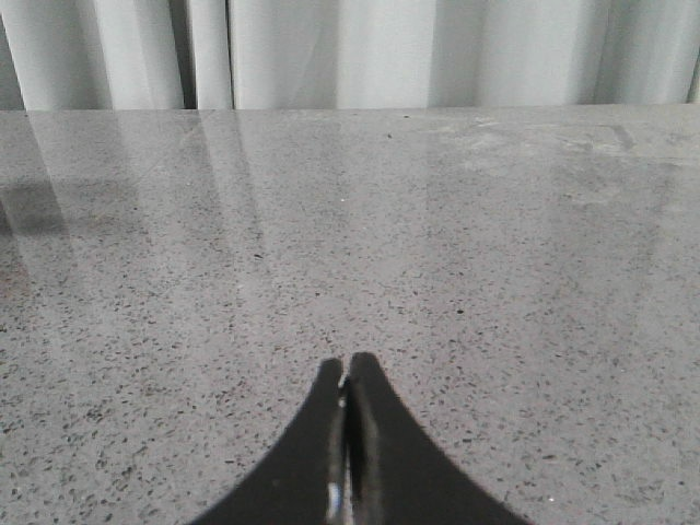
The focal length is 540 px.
- Tell me the distance from the viewpoint to point (668, 325). Answer in centimeters. Round it. Write numbers in words.
- twenty-six centimetres
- As seen in the photo, which lies farther from the camera: point (279, 397) or point (482, 232)?
- point (482, 232)
- Going by depth from the camera, is point (351, 387) the nearer one relative to point (418, 337)? Yes or no?
- yes
